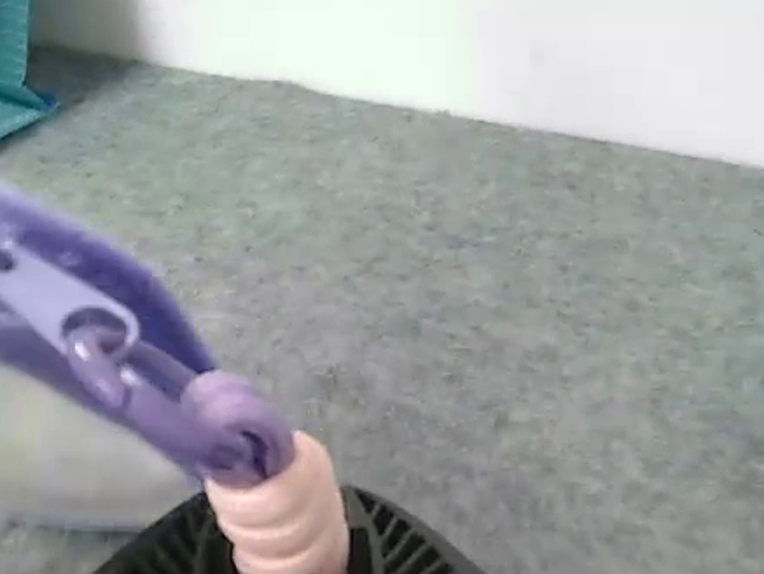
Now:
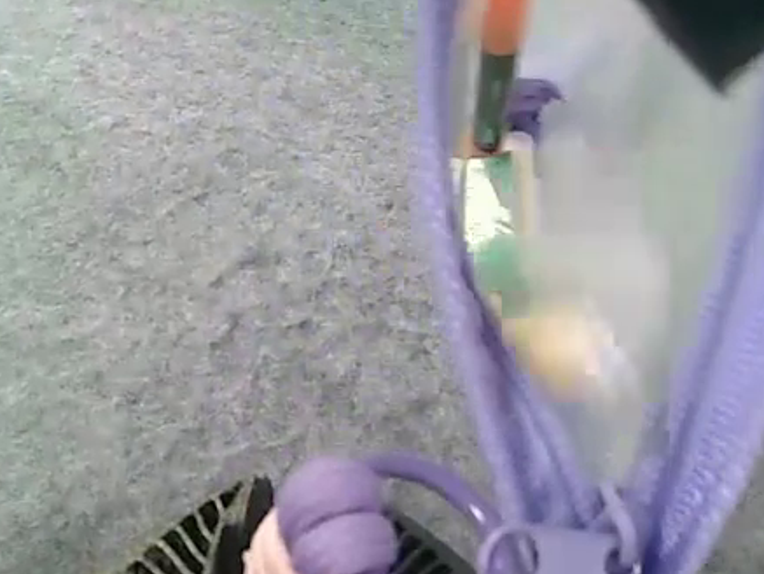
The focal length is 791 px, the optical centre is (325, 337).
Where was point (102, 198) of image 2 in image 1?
out of view
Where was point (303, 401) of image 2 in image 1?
out of view
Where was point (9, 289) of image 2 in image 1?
out of view
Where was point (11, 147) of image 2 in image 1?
out of view
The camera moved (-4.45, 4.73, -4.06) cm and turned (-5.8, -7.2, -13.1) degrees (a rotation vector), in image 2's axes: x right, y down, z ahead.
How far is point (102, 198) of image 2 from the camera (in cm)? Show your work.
In image 1: out of view, so can't triangulate
Depth by eye ≈ 38.0 cm
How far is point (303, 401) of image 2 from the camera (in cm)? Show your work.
In image 1: out of view, so can't triangulate
Depth by eye ≈ 29.8 cm
